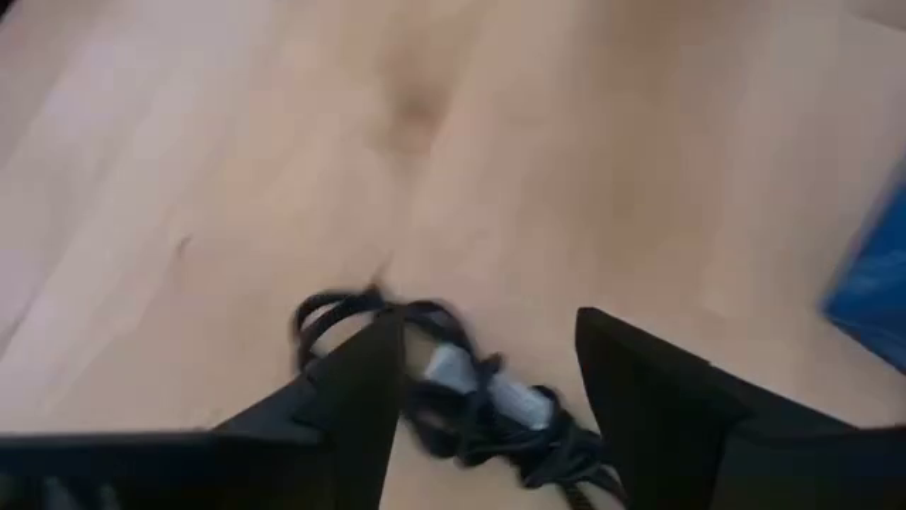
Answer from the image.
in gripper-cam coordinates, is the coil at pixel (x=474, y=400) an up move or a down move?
In the wrist camera frame, the gripper points at the coil at pixel (x=474, y=400) by going down.
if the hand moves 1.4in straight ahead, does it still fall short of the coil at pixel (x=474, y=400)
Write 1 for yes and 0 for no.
1
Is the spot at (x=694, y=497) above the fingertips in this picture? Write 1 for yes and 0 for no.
0.
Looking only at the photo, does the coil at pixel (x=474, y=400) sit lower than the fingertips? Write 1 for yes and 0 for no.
1.
